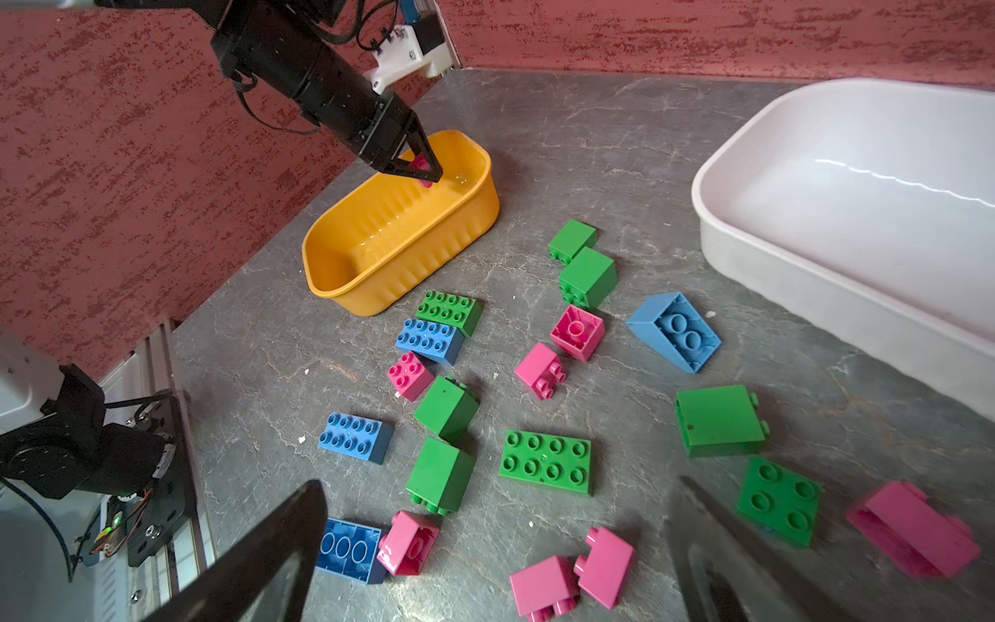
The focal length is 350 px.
estimated depth of the yellow bin seen at <399, 227> - 0.496 metres.
vertical gripper jog to the pink brick seen at <886, 510> in wrist frame - Down by 0.070 metres.
lateral correction for the pink brick seen at <886, 510> - Right.
left or right from the fingertips to the small green brick seen at <443, 307> - Left.
the small green brick seen at <443, 307> depth (from camera) - 0.363 metres.
